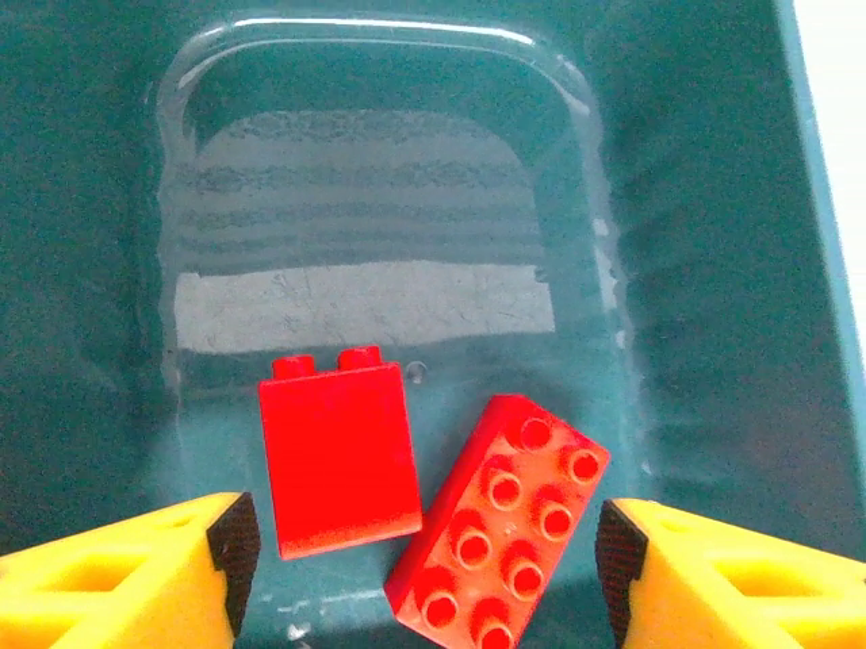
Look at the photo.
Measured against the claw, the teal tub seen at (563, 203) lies right.
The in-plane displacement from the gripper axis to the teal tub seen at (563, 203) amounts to 4.3 cm to the right and 3.3 cm up.
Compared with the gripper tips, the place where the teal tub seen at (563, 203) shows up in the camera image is higher.
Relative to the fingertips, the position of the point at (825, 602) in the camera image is lower.
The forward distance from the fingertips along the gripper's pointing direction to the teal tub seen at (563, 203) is 10.1 cm.
